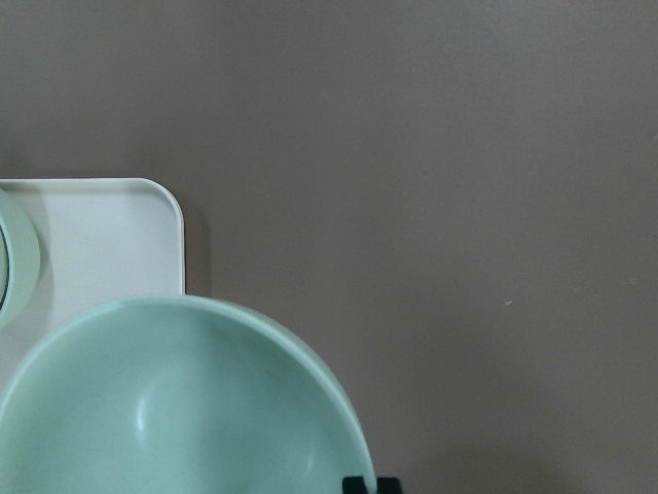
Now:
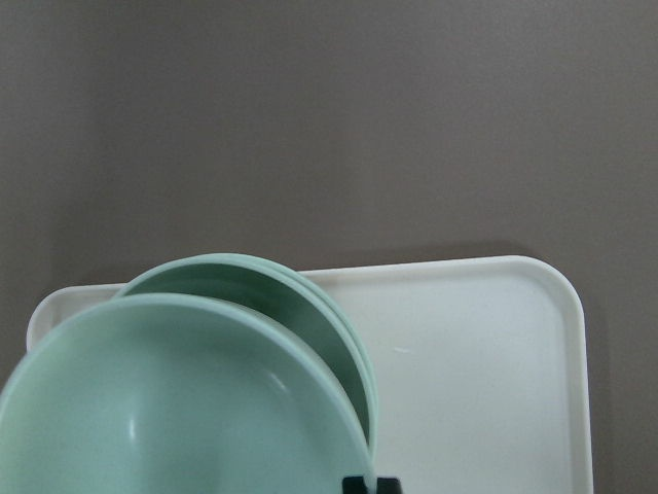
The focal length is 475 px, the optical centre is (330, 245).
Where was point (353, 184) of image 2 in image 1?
[58, 124]
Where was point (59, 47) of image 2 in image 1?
out of view
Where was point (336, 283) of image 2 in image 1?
[42, 191]
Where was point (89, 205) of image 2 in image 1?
out of view
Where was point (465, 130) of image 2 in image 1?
[128, 91]
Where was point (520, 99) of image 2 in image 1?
[163, 72]
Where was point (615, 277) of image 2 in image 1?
[216, 201]
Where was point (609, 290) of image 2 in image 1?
[212, 210]
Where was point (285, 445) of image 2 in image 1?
out of view
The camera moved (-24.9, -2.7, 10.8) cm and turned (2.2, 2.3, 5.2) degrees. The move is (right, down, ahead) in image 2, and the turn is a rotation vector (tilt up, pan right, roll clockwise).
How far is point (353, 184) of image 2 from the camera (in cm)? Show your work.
In image 1: (58, 124)
Lens distortion: small
Without the rotation = (58, 124) rotated by (-2.2, -2.3, -5.2) degrees = (25, 167)
Shift in x = 25 - 353 = -328 px
Pixels from centre = 25 - 330 = -305 px
Depth = (focal length * move right - pixels from centre * move ahead) / shift = (475 * (-24.9) - (-305) * 10.8) / (-328) = (-11827.5 - (-3294)) / (-328) = -8533.5 / (-328) = 26.0 cm
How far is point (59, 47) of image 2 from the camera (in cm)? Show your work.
In image 1: out of view, so can't triangulate
Depth by eye ≈ 27.8 cm
